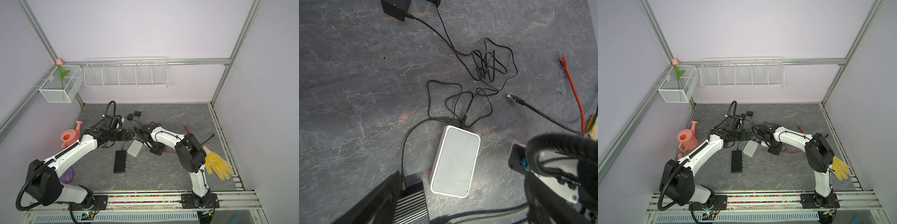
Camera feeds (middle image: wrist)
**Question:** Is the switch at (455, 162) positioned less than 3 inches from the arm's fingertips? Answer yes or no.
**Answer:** no

